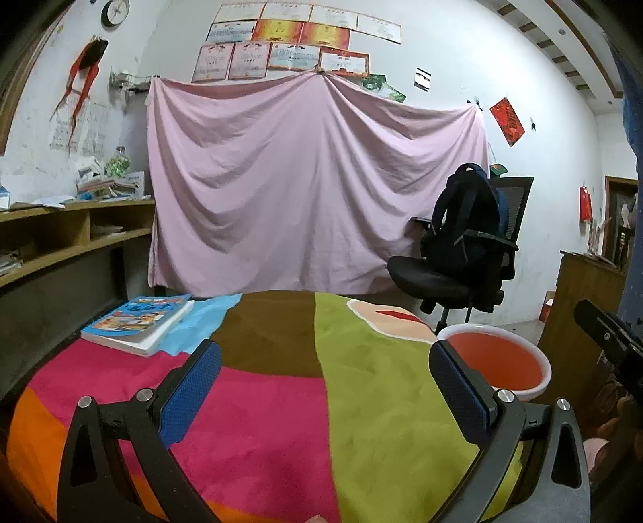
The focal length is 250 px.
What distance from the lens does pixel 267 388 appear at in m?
0.231

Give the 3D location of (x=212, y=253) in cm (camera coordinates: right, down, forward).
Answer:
(-53.6, -8.7, 110.8)

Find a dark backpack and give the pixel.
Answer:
[461, 246]

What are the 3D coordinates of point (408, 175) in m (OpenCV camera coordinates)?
(0.452, -0.506, 1.183)

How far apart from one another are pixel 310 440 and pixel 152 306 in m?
0.383

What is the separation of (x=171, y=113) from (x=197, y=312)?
43.13 inches

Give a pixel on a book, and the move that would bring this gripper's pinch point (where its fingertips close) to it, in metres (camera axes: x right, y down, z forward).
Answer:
[138, 322], offset (-0.286, 0.044, 0.166)

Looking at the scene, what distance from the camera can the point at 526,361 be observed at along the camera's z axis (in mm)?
397

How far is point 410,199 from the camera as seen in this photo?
123.0 centimetres

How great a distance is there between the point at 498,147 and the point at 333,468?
192.0cm

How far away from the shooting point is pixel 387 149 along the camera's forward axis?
1122 millimetres

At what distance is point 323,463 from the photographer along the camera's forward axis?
14.9 cm

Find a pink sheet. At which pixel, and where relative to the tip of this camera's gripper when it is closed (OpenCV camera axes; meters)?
(304, 193), offset (-0.088, -0.409, 1.015)

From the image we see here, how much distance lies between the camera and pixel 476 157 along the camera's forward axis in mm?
1171

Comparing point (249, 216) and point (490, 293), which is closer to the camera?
point (490, 293)

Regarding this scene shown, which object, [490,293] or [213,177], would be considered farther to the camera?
[213,177]

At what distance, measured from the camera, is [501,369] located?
461 mm

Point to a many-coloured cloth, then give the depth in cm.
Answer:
(304, 386), 24.2 cm

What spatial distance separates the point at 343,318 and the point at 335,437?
253 millimetres

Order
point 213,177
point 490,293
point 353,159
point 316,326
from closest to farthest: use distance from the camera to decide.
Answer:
point 316,326
point 490,293
point 213,177
point 353,159

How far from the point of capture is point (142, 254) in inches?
42.37
